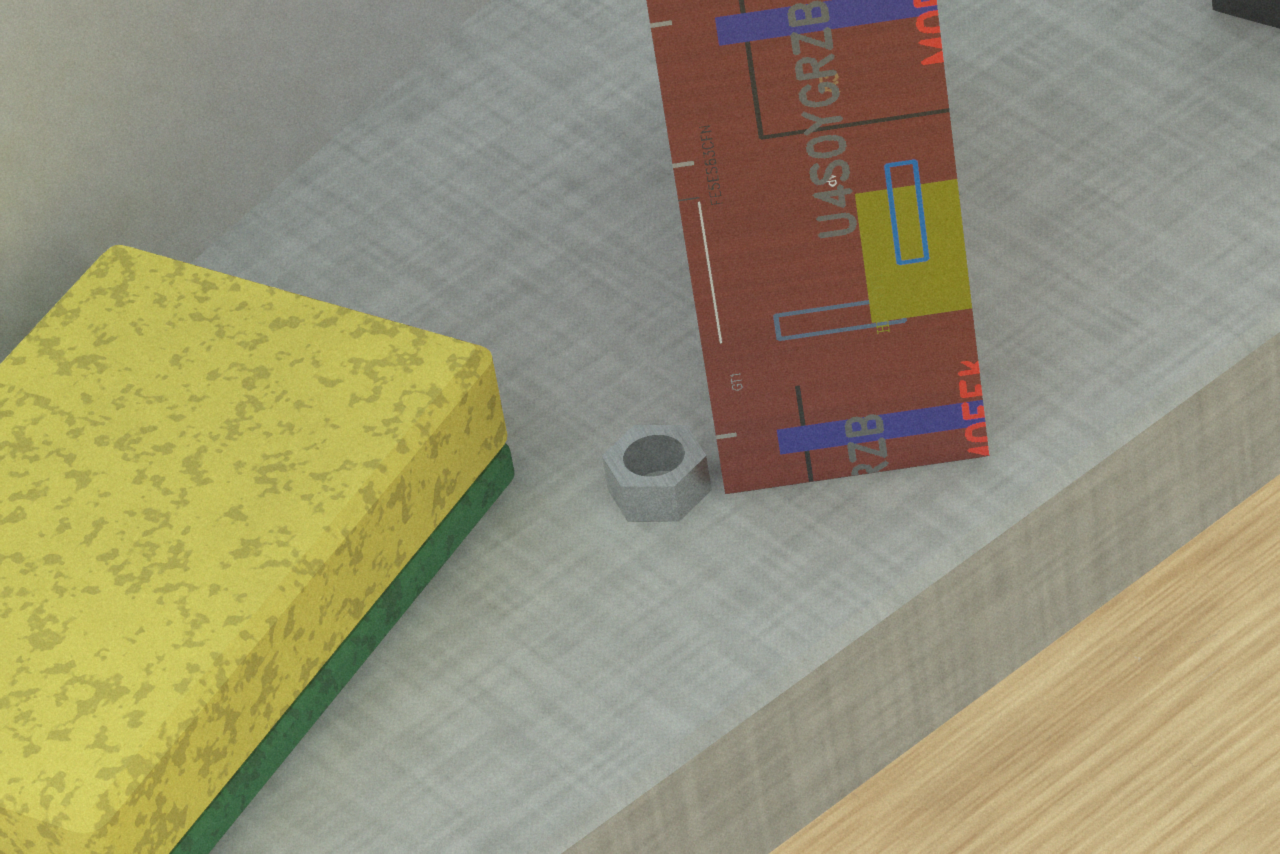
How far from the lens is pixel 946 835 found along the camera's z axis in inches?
77.04

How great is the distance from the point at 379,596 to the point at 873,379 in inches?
2.91

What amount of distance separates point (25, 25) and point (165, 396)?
58 millimetres

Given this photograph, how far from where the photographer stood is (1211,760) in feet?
6.457

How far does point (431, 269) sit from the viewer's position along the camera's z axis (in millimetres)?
797

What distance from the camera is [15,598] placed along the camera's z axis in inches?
28.21

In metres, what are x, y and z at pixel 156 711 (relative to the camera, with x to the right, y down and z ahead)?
(-0.063, 0.037, 0.697)

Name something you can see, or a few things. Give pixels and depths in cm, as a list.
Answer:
- nut (651,457): 75.5 cm

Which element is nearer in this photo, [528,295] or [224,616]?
[224,616]

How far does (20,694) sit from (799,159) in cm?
12.4

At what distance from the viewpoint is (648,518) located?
748 mm

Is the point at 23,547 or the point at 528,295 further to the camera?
the point at 528,295

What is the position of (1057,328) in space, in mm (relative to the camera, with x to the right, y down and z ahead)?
(60, -14, 768)

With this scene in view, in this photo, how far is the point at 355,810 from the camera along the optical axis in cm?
71.3

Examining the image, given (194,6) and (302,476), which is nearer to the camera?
(302,476)

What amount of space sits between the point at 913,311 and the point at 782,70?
46 millimetres

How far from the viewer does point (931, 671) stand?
2.440 feet

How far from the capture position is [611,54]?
83.0cm
